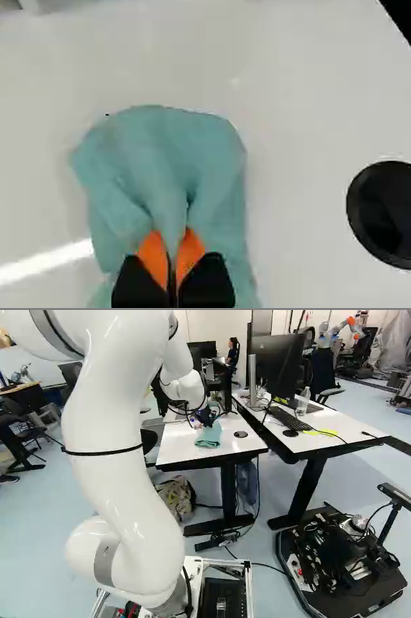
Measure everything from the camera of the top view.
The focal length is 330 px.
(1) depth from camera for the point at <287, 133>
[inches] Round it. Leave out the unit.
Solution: 12
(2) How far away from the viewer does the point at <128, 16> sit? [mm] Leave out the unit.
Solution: 340
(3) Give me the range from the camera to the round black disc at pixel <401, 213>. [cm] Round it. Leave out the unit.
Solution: 28
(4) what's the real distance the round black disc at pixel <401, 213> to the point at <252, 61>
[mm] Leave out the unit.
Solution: 187
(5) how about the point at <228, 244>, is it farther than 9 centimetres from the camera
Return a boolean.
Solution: true
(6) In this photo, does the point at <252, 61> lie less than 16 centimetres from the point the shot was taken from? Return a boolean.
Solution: false
